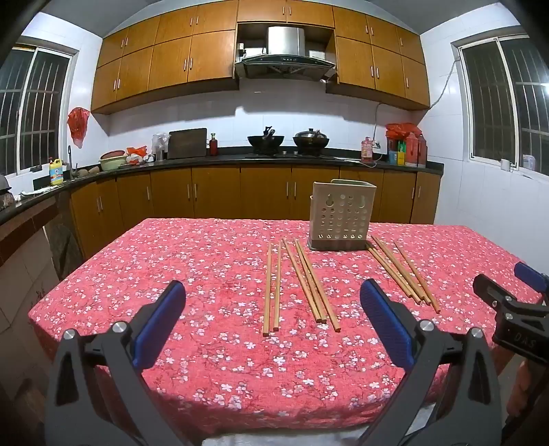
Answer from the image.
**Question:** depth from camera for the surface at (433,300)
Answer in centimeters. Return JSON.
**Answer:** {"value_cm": 25}

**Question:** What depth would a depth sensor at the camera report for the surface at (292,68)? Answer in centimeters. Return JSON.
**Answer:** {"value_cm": 149}

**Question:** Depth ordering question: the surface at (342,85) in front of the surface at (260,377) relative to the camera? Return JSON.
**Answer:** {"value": false}

